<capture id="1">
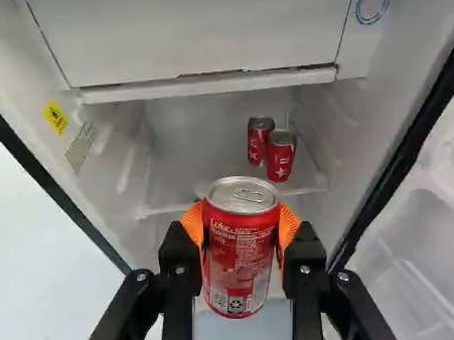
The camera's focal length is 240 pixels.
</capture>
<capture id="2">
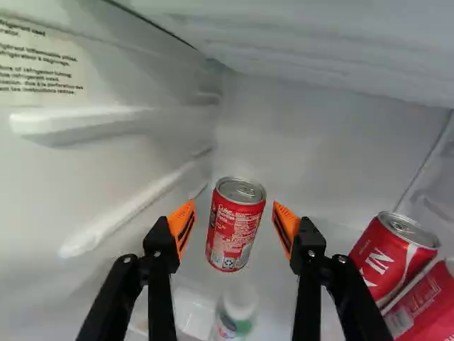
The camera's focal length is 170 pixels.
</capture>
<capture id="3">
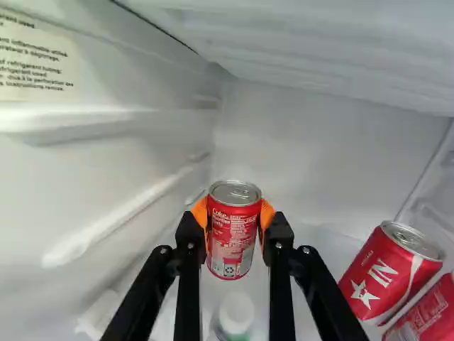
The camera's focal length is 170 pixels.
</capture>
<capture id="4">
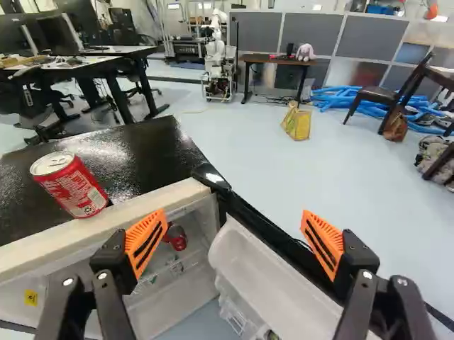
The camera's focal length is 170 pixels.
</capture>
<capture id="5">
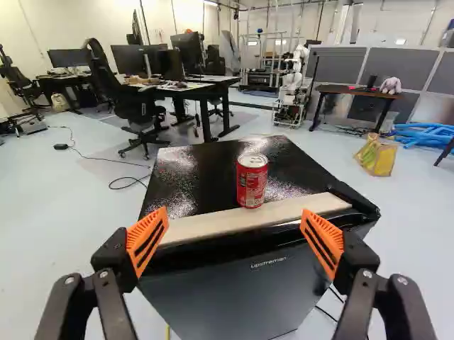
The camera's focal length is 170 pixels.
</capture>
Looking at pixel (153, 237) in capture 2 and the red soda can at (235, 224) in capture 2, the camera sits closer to pixel (153, 237) in capture 2.
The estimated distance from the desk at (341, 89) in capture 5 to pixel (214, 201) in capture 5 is 3060 mm.
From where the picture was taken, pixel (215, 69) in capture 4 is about 2716 mm away.
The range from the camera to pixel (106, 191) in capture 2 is 133 mm.
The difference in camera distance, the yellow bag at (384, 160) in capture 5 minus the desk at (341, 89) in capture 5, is -801 mm.
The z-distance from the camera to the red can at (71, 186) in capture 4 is 241 mm.
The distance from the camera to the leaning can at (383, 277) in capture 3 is 155 mm.
